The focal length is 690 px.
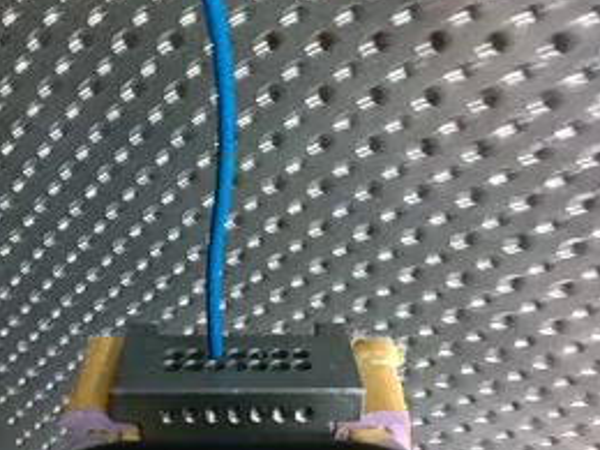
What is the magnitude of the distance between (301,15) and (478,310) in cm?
14.8

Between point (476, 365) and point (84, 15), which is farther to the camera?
point (476, 365)

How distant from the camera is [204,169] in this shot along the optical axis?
0.998 feet

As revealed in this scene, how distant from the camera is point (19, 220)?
0.345m

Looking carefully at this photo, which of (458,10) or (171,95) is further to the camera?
(171,95)

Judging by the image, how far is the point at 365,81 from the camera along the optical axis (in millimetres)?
270

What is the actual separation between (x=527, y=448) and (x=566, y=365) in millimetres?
62

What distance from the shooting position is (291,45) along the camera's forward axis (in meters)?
0.267

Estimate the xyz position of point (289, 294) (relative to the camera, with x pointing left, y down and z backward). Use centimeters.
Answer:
(0.5, 3.3, -33.2)

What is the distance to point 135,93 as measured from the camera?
11.68 inches

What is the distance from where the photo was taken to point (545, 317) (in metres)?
0.308

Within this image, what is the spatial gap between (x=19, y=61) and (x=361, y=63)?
0.485ft

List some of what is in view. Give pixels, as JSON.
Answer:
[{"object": "black connector", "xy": [236, 388]}]

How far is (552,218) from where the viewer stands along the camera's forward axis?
283 mm

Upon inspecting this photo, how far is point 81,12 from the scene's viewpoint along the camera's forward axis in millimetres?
278

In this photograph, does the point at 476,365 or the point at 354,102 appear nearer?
the point at 354,102

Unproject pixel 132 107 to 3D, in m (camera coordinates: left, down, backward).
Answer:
(0.072, -0.051, -0.296)

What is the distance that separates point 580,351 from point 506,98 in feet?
0.401
